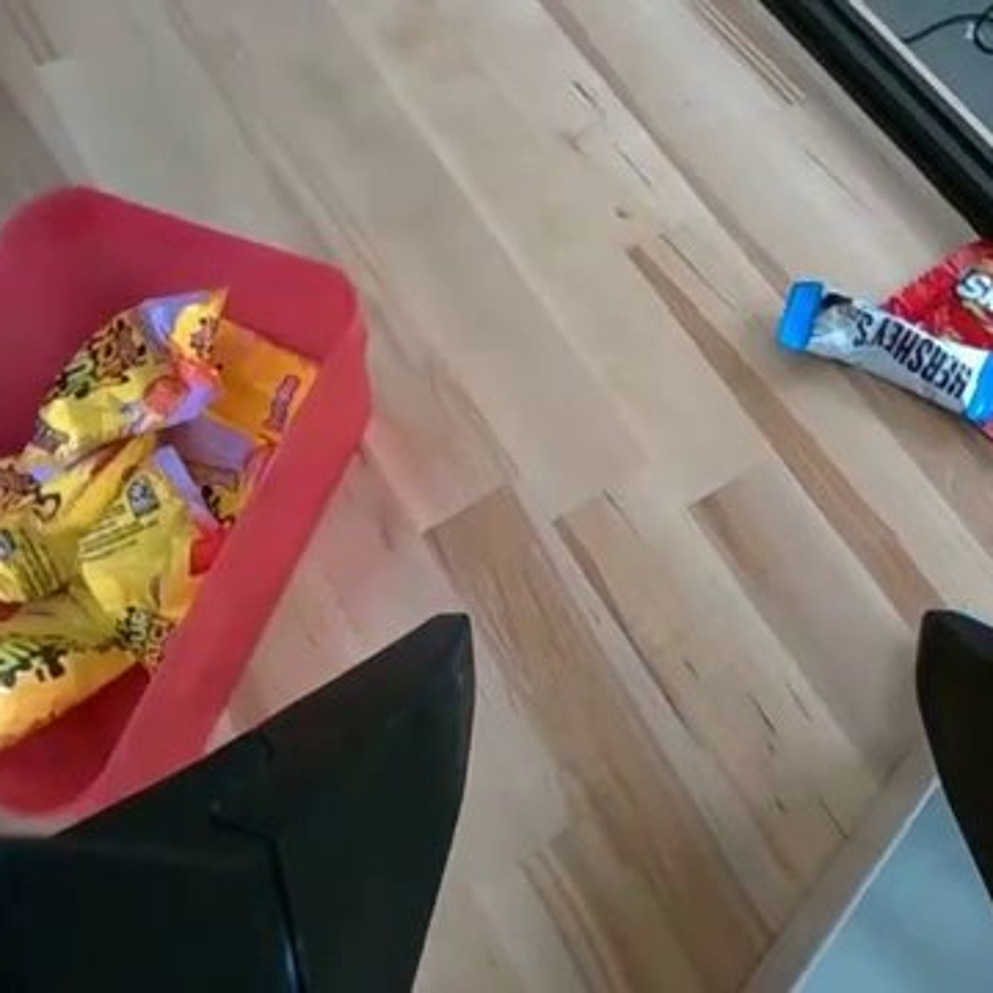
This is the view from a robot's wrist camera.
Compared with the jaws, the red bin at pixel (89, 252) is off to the left.
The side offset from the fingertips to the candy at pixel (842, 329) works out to 8 cm to the right.
